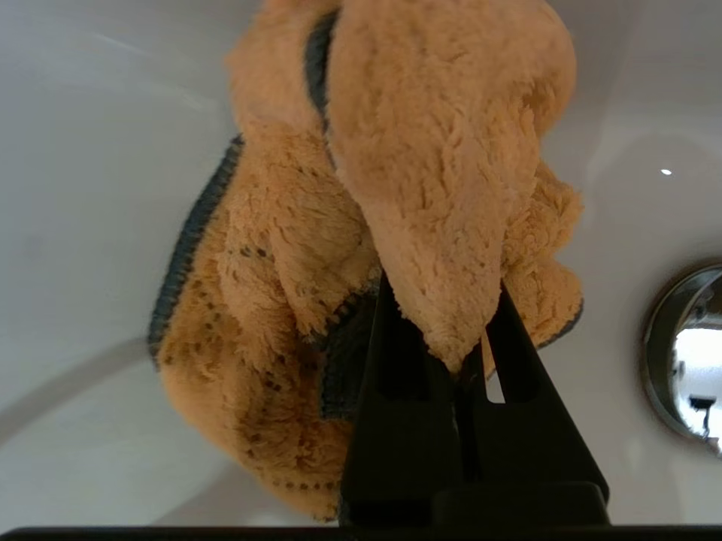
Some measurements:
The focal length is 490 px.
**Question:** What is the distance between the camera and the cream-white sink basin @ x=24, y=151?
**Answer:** 0.136 m

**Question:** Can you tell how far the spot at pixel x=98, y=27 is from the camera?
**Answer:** 0.138 m

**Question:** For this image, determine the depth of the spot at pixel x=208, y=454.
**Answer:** 0.152 m

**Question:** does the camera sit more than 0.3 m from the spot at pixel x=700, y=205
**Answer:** No

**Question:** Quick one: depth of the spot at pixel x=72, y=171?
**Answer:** 0.139 m

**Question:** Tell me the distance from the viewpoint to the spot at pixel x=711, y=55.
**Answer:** 0.150 m

